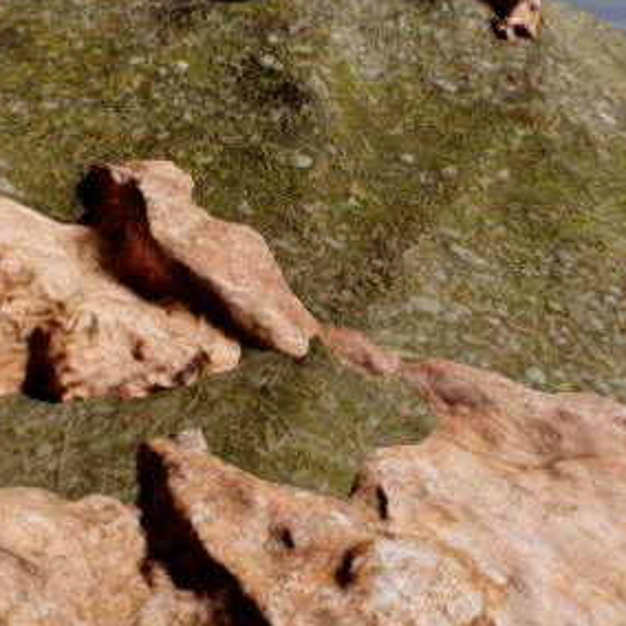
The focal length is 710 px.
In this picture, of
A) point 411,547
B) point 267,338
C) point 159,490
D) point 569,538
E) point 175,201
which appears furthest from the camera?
point 175,201

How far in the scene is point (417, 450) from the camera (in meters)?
25.1

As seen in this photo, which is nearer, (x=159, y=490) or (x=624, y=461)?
(x=159, y=490)

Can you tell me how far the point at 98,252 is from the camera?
3380 centimetres

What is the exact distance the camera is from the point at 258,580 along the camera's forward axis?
1826 cm

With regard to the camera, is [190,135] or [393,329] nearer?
[393,329]

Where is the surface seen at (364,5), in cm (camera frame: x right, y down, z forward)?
(426, -2494, 5686)

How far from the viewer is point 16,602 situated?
16.2m

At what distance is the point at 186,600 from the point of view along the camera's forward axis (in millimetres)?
18563

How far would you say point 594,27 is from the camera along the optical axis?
7324 cm

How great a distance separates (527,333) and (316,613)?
18.2m

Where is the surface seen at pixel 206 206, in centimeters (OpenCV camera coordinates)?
(-566, -576, 3786)

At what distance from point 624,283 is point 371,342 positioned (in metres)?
14.5

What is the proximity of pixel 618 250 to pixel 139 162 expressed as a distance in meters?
26.5

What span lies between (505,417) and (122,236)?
789 inches

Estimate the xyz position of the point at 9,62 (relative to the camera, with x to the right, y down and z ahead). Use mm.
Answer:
(-20300, -16873, 47885)

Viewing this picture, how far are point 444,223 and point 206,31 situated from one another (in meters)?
27.2

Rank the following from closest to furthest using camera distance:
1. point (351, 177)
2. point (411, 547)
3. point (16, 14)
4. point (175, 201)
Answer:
point (411, 547) < point (175, 201) < point (351, 177) < point (16, 14)

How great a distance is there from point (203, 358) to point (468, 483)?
37.5ft

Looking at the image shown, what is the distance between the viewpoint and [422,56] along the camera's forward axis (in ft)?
174

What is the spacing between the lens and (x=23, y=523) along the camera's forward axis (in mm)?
20438

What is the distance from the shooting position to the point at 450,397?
89.8 ft
